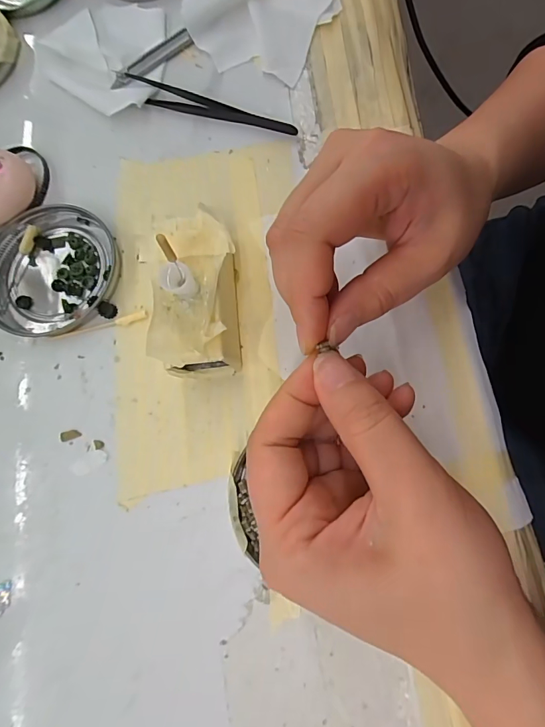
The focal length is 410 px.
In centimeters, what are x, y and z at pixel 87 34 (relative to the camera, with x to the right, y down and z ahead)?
(-12.1, -22.3, 28.0)

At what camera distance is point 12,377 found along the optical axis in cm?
26.6

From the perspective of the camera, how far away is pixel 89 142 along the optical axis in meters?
0.28

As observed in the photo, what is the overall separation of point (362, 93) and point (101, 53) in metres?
0.18

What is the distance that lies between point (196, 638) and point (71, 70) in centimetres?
34.4

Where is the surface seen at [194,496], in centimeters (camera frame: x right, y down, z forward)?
(-3.7, 6.7, 23.4)

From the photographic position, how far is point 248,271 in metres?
0.24

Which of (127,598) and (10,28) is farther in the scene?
(10,28)

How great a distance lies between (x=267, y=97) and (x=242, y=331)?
156 millimetres

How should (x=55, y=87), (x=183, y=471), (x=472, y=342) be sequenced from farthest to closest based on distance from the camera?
1. (x=55, y=87)
2. (x=183, y=471)
3. (x=472, y=342)

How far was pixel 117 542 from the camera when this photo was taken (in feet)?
0.79

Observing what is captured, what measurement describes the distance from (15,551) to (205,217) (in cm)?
19.8

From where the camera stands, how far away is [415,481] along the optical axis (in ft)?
0.41

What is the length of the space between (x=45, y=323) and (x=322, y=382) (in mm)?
189

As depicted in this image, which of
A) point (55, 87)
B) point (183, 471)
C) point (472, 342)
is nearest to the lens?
point (472, 342)

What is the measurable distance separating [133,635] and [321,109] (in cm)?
31.0

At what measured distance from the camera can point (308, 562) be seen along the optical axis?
13.6cm

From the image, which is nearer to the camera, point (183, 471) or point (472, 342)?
point (472, 342)

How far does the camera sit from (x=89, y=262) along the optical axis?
0.26 m

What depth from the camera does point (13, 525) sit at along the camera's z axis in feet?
0.83

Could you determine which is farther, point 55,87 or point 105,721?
point 55,87

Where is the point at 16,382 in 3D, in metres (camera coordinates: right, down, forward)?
(-0.139, 0.007, 0.264)

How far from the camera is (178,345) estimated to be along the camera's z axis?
207 millimetres
